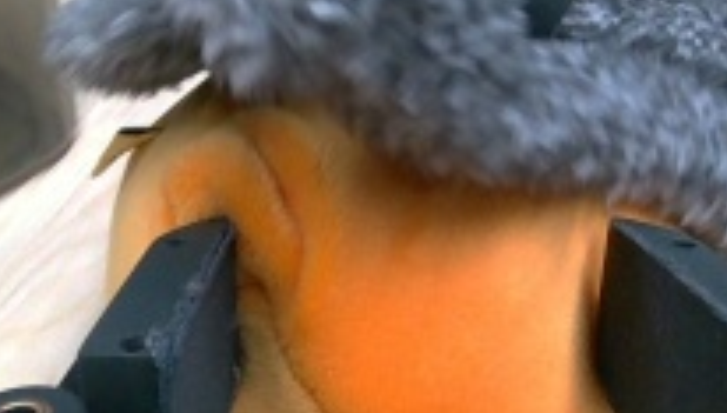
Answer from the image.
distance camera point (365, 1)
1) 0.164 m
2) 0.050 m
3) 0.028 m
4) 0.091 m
4
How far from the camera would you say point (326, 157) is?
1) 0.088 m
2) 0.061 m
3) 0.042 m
1
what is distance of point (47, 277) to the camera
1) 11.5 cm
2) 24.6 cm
2
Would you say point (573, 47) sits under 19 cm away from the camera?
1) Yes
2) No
1
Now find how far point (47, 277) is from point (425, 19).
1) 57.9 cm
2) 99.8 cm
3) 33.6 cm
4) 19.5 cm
4
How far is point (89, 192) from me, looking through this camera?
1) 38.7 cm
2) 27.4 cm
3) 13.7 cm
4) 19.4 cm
2
